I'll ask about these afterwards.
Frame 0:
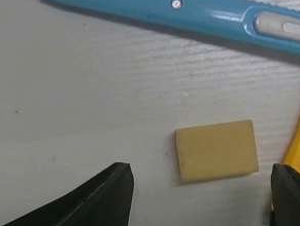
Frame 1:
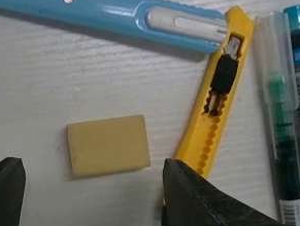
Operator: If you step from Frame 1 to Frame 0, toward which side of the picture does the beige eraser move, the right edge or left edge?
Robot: right edge
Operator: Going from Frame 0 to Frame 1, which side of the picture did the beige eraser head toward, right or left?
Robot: left
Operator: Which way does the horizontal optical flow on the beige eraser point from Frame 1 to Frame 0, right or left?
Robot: right
